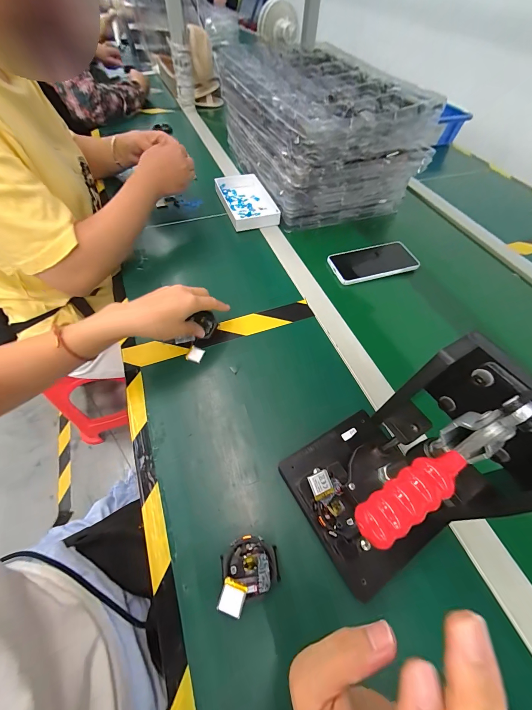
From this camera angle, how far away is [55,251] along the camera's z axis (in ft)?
1.266

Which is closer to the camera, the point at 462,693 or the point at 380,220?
the point at 462,693

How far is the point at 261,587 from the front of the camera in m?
0.249

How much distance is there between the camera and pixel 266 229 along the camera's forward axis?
0.582 meters

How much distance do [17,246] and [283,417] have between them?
0.427 metres

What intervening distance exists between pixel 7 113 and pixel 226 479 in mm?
600

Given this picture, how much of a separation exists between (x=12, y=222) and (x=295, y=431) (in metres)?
0.450

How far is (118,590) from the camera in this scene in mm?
349

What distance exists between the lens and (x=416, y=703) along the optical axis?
0.310 feet

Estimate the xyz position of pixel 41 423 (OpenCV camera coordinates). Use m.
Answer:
(-0.859, 0.261, 1.045)

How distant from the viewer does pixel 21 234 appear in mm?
363

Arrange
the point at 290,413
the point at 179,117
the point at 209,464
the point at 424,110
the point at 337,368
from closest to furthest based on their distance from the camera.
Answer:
the point at 209,464 < the point at 290,413 < the point at 337,368 < the point at 424,110 < the point at 179,117

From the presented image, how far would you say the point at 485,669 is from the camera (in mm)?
99

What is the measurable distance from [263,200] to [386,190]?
27.5 centimetres

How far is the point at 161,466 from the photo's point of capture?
31.6 centimetres

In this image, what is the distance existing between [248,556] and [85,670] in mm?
182

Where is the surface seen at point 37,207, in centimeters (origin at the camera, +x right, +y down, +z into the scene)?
(-30.2, -19.5, 36.1)

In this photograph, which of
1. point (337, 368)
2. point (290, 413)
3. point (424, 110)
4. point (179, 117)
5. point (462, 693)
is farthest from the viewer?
point (179, 117)

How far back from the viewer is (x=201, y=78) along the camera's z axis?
0.928 metres

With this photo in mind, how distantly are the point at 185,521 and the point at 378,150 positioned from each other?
73.8 centimetres

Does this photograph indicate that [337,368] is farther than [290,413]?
Yes

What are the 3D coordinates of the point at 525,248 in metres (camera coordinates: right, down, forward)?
(0.557, -0.228, 0.586)
